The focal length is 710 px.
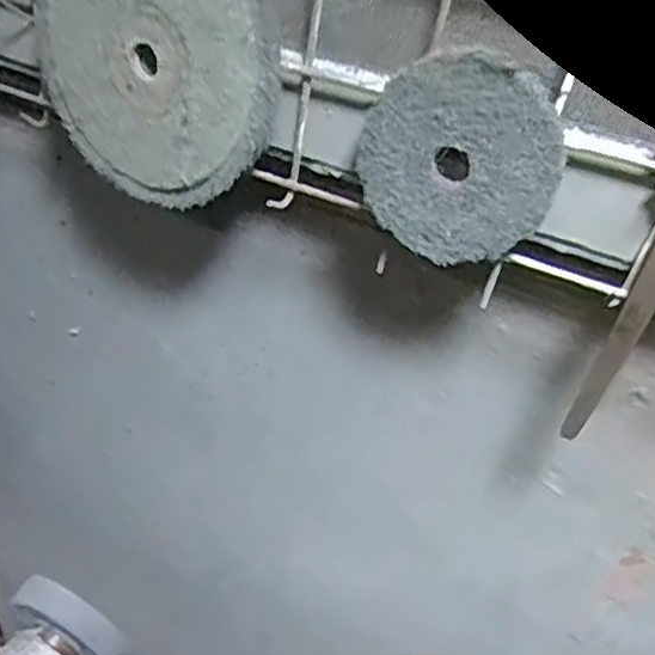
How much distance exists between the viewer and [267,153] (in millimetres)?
381

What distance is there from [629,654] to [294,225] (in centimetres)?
37.5

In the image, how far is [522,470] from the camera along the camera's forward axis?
0.469 m

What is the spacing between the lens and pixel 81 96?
37.8 cm

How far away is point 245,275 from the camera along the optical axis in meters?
0.485

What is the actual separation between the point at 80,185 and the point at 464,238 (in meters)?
0.297

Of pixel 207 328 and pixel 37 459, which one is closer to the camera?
pixel 207 328

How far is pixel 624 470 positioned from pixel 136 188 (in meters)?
0.324

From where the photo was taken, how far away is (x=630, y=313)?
12.91 inches

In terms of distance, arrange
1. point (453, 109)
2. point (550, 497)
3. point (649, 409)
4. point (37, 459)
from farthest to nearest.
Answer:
point (37, 459) → point (550, 497) → point (649, 409) → point (453, 109)

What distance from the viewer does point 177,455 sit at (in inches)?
25.16

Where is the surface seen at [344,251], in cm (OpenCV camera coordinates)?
(0.9, -4.4, 44.9)

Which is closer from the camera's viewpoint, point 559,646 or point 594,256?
point 594,256

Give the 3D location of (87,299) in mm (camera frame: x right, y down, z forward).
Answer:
(-188, -22, 549)

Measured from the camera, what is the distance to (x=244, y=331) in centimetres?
50.6

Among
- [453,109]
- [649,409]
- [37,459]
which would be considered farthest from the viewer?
[37,459]

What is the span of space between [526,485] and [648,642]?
0.143 metres

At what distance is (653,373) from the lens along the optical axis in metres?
0.395

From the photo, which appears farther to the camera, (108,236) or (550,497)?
(108,236)

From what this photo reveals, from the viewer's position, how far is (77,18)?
36.1 centimetres

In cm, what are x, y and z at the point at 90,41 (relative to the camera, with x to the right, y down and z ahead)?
(-11.7, -13.7, 36.2)

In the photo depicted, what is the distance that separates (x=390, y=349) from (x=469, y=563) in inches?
7.28

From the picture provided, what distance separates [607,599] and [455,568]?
4.20 inches
